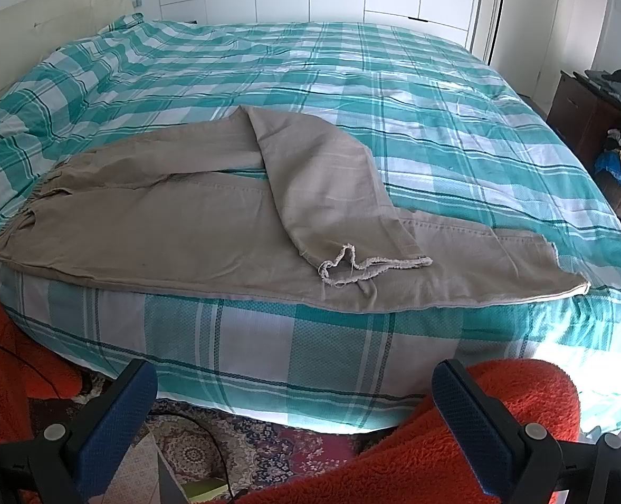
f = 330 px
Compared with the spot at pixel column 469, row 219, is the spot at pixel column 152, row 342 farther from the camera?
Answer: No
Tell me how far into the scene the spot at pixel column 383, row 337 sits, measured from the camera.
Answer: Approximately 0.314 m.
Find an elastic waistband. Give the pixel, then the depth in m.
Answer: column 25, row 216, 0.396 m
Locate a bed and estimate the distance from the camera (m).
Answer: column 394, row 79, 0.816 m
